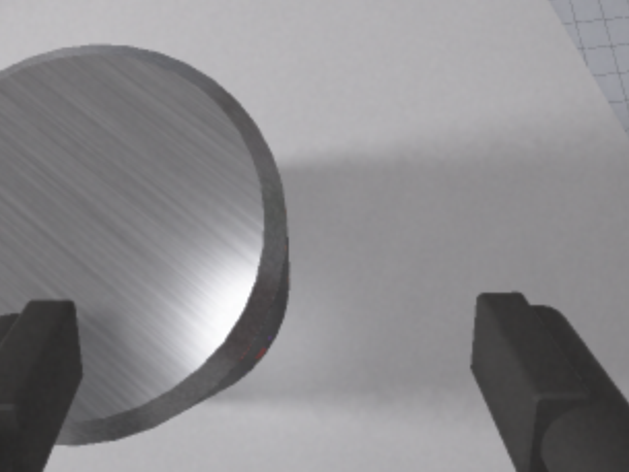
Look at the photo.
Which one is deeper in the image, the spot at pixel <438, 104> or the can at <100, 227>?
the spot at pixel <438, 104>

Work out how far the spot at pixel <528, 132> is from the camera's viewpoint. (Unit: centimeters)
24.3 cm

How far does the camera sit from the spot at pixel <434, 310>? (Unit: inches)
9.1 in

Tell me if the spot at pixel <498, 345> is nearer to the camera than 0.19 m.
yes

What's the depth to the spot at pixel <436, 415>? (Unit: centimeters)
22.7 cm

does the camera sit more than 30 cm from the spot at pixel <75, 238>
no

